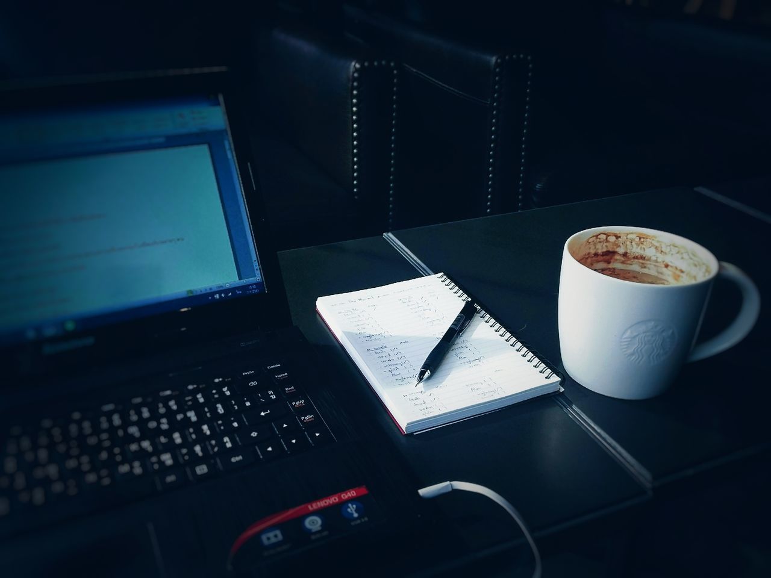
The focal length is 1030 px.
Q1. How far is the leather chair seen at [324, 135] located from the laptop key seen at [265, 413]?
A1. roughly 892 mm

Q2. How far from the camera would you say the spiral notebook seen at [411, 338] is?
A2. roughly 810 mm

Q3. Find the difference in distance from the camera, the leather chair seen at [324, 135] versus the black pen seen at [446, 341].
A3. roughly 753 mm

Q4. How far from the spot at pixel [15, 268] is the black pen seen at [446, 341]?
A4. roughly 318 mm

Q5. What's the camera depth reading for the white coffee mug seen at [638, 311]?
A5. roughly 714 mm

